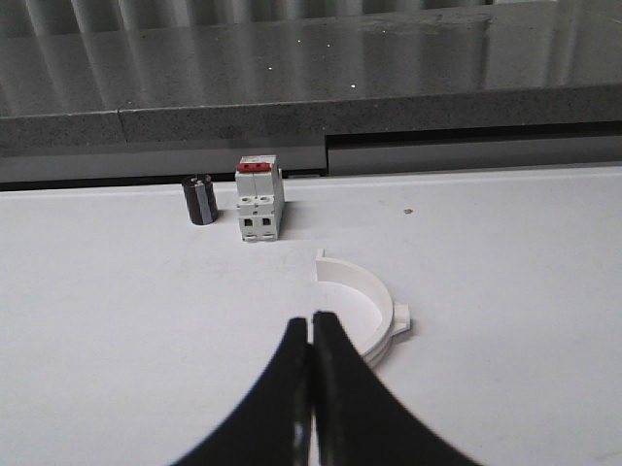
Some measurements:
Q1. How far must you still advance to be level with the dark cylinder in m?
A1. 0.368

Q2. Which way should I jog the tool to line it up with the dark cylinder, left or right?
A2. left

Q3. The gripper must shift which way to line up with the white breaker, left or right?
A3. left

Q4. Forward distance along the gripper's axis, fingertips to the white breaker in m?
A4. 0.330

